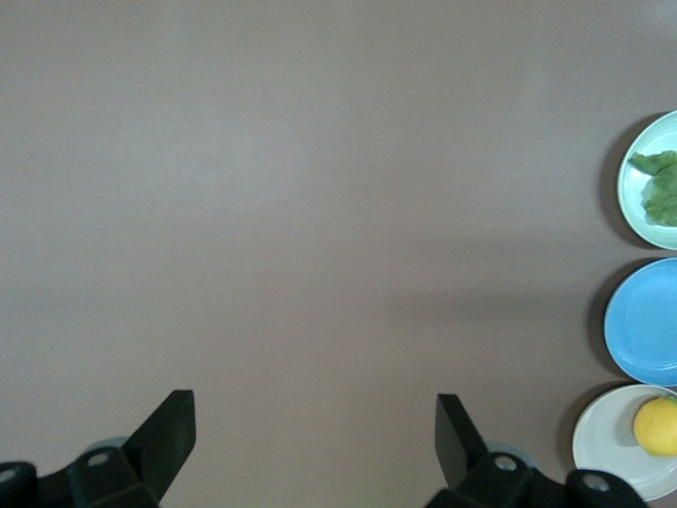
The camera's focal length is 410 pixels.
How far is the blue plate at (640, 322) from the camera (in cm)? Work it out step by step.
Actual size ≈ 17.3 cm
Opposite edges: (640, 269), (640, 380)
Size in pixels = 380 − 269 = 111 px
Depth = focal length × actual size ÷ size in pixels = 410 × 17.3 ÷ 111 = 63.9 cm
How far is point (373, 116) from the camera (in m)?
0.590
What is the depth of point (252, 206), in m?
0.613
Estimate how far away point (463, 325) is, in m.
0.635
